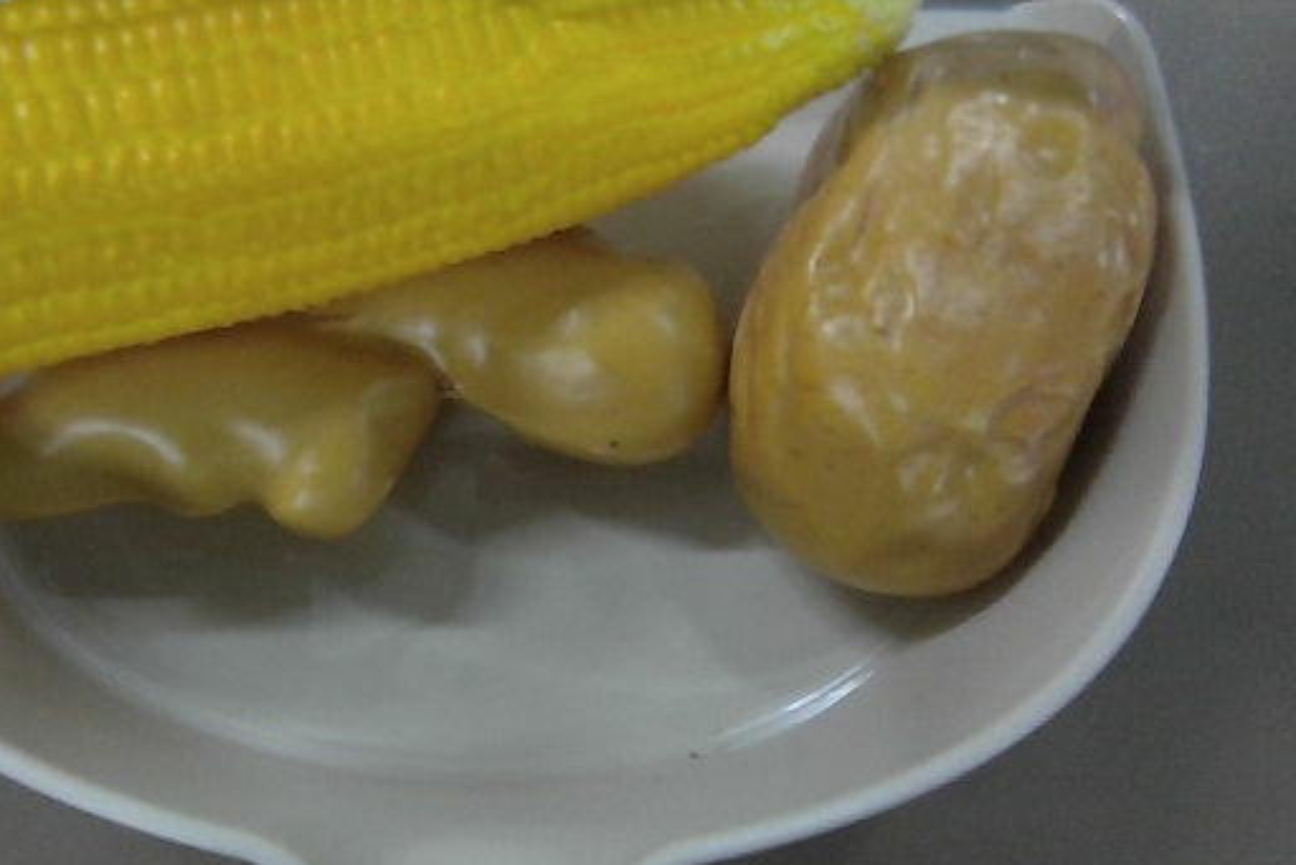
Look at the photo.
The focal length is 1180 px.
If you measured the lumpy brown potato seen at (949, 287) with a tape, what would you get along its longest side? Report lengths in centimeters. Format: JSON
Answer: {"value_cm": 9.0}
